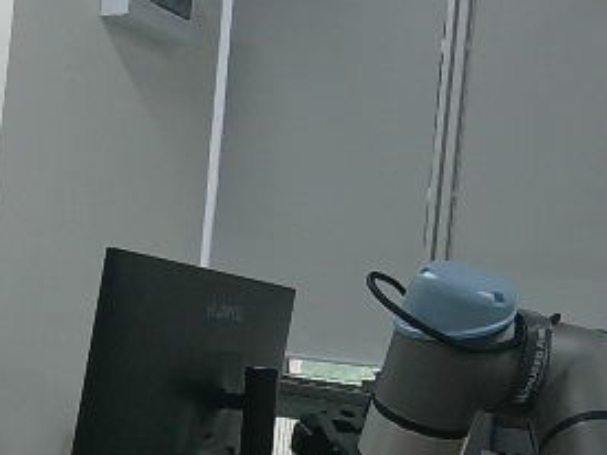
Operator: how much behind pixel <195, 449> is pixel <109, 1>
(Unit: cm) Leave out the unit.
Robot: 141
